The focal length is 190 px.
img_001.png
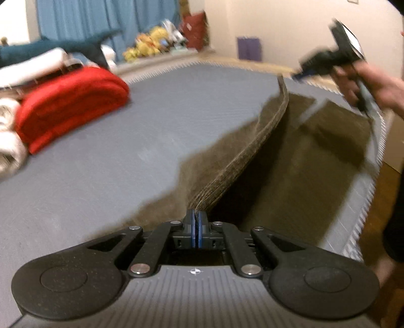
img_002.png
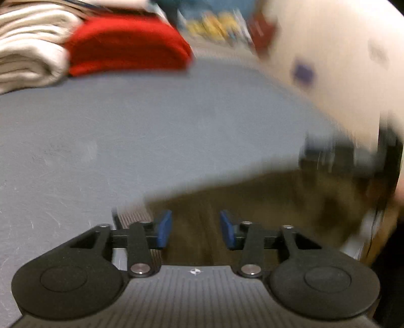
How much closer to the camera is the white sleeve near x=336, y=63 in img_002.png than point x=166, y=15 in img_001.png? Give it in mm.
566
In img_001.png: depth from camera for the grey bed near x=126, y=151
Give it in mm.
536
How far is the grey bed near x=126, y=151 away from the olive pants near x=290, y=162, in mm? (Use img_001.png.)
450
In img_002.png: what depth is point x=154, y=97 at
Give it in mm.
621
